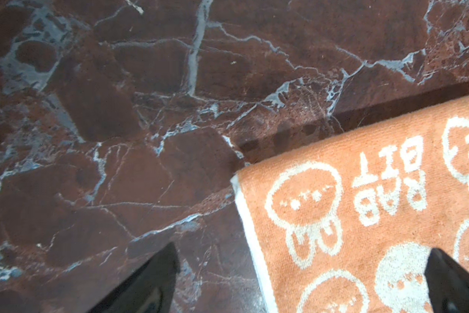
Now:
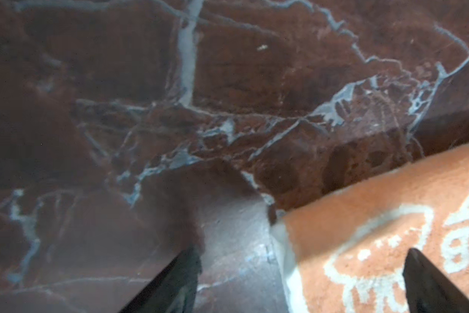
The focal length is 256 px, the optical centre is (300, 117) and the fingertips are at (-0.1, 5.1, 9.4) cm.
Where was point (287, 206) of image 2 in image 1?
[252, 160]
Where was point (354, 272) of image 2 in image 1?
[291, 219]
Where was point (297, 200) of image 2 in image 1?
[258, 156]
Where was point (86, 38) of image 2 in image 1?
[142, 60]
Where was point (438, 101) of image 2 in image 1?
[346, 92]
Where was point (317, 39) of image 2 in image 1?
[264, 57]
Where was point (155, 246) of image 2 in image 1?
[170, 182]
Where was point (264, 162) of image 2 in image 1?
[236, 130]
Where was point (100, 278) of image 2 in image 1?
[136, 203]
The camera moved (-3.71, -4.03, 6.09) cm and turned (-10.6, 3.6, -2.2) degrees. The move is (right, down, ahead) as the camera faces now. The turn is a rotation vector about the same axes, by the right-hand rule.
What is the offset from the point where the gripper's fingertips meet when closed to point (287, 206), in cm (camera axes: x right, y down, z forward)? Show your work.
In image 1: (252, 160)
Lens distortion: small
Without the rotation = (252, 160) rotated by (10.6, -3.6, 2.2) degrees = (235, 110)
Disparity in y = 110 - 206 = -96 px
Pixels from centre = 110 - 117 = -7 px
Depth = (focal length * move down - pixels from centre * move ahead) / disparity = (256 * (-4.03) - (-7) * 6.09) / (-96) = (-1031.68 - (-42.63)) / (-96) = -989.05 / (-96) = 10.3 cm
Right of the camera ≈ -0.5 cm
Down from the camera ≈ 3.3 cm
From the fingertips = (right, down, depth) - fingertips = (-0.5, 3.3, 10.3) - (-0.1, 5.1, 9.4) = (-0.4, -1.8, 0.9) cm
Between the fingers? no
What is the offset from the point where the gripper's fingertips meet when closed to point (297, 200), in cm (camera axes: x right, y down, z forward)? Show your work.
In image 1: (258, 156)
Lens distortion: small
Without the rotation = (258, 156) rotated by (10.6, -3.6, 2.2) degrees = (241, 107)
Disparity in y = 107 - 200 = -93 px
Pixels from centre = 107 - 117 = -10 px
Depth = (focal length * move down - pixels from centre * move ahead) / disparity = (256 * (-4.03) - (-10) * 6.09) / (-93) = (-1031.68 - (-60.9)) / (-93) = -970.78 / (-93) = 10.4 cm
Right of the camera ≈ -0.1 cm
Down from the camera ≈ 3.2 cm
From the fingertips = (right, down, depth) - fingertips = (-0.1, 3.2, 10.4) - (-0.1, 5.1, 9.4) = (0.0, -1.9, 1.0) cm
Between the fingers? no
